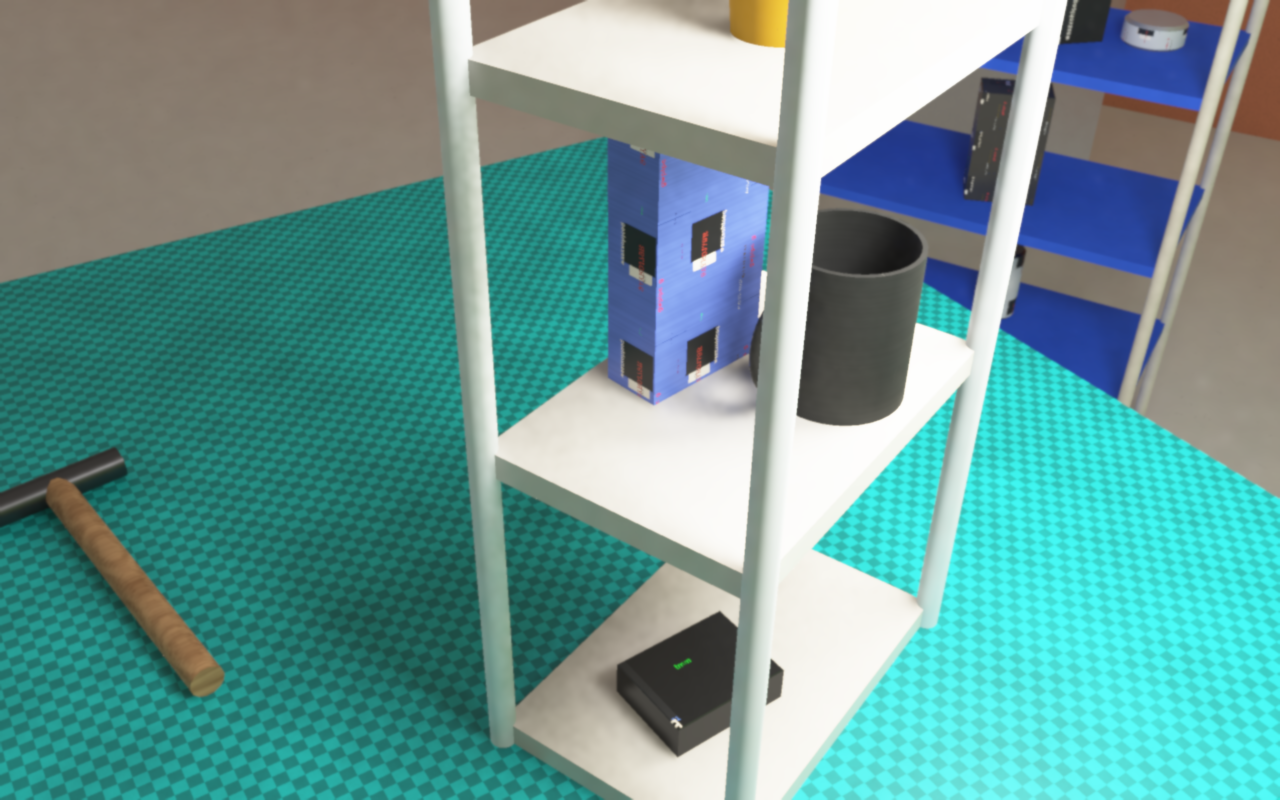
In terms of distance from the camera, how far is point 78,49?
382.6 cm

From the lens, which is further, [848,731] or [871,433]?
[848,731]

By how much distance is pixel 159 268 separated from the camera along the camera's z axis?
136.8cm

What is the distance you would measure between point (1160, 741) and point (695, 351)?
42.7 centimetres

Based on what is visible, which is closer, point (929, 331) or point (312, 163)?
point (929, 331)

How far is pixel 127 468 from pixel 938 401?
702 millimetres

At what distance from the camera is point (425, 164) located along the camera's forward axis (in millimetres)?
3172

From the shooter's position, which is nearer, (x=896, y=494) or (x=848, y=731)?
(x=848, y=731)

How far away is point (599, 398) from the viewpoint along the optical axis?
2.449 feet

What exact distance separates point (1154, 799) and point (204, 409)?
0.849 meters

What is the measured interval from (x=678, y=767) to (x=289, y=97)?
3.106 m

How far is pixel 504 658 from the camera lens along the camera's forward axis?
31.14 inches

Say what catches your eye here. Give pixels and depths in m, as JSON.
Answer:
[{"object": "mug", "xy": [857, 317], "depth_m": 0.684}]

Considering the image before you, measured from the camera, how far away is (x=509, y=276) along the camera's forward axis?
1363 millimetres

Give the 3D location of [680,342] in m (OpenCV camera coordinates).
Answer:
(0.024, -0.034, 0.731)

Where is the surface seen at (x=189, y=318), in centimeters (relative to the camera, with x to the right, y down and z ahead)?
(-46.3, -8.4, 128.3)

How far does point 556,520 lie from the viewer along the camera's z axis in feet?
3.378

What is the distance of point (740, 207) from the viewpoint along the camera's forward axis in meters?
0.716
